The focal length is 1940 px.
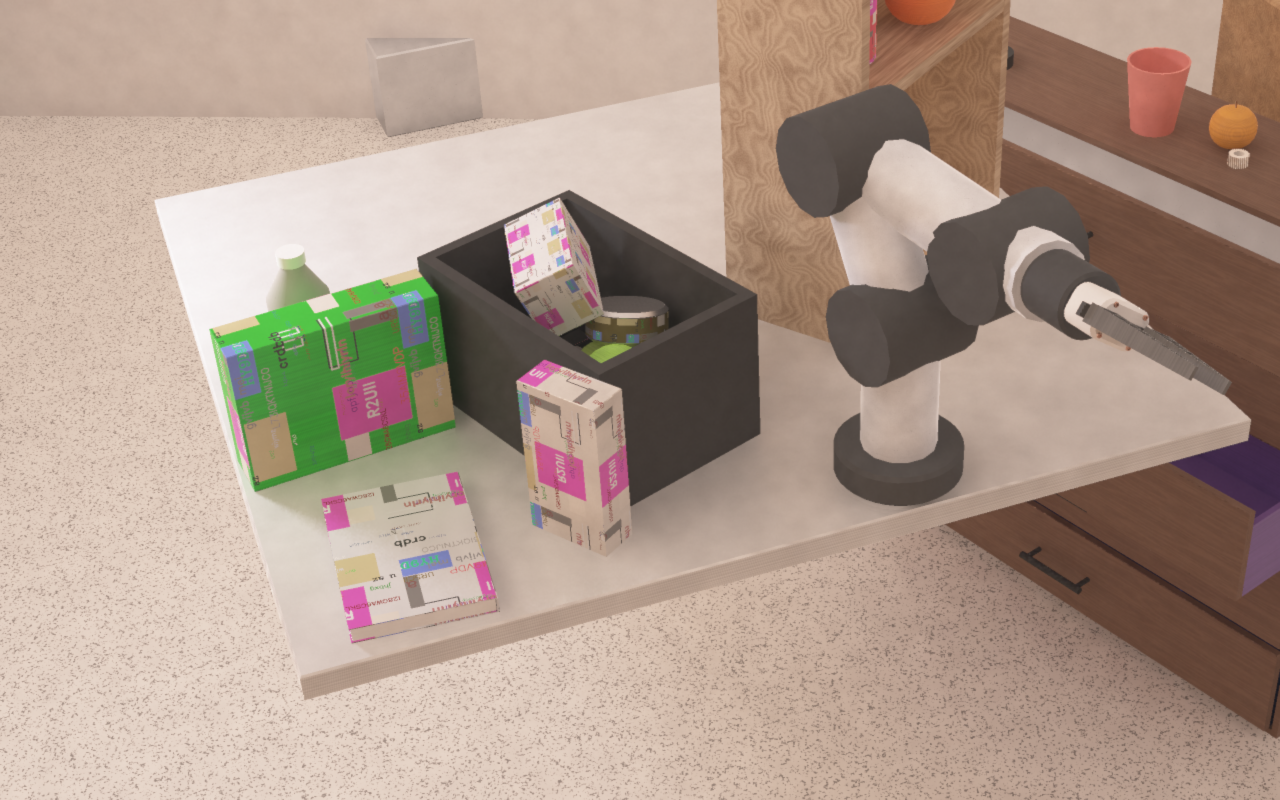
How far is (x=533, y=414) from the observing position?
5.924ft

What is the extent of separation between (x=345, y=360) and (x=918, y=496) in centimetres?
58.2

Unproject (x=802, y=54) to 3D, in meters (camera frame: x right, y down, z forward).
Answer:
(0.164, -0.348, 1.952)

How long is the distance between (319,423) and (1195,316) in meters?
1.134

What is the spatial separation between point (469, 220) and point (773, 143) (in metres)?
0.508

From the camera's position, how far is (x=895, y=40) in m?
2.075

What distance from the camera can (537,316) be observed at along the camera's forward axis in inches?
76.08

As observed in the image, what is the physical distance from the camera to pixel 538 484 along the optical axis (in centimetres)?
185.6

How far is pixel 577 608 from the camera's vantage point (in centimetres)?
180.3

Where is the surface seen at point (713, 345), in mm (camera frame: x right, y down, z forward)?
(72, -53, 1890)

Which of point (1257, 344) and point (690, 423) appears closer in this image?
point (690, 423)

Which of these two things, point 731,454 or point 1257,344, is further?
point 1257,344

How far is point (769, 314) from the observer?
85.10 inches

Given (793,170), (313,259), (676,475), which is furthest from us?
(313,259)

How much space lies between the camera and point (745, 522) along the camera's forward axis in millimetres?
1880

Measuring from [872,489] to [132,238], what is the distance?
2.602 meters

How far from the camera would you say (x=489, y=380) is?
1.981 meters
